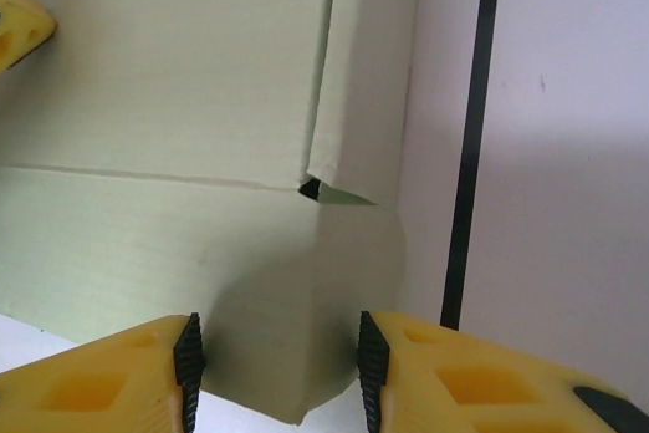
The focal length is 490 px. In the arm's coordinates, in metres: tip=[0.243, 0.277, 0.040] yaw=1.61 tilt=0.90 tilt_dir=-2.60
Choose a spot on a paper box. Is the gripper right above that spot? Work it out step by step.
Paper box: pixel (111, 190)
Going straight down, the gripper lands at: (280, 339)
Offset right in the image ≈ -0.040 m
Offset up in the image ≈ 0.033 m
Image right, in the arm's axes = (cos(yaw), sin(yaw)) = (cos(1.61), sin(1.61)) = (-0.039, 0.999)
Image up, in the arm's axes = (-sin(yaw), cos(yaw)) = (-0.999, -0.039)
Move = offset right × image right + offset up × image up = -0.040 × (-0.039, 0.999) + 0.033 × (-0.999, -0.039) = (-0.031, -0.041) m
New position = tip + move = (0.243, 0.277) + (-0.031, -0.041) = (0.212, 0.236) m
Length of the move = √((-0.031)² + (-0.041)²) = 0.051 m
Lined up (within 0.02 m)? 0.051 ≥ 0.02, so no
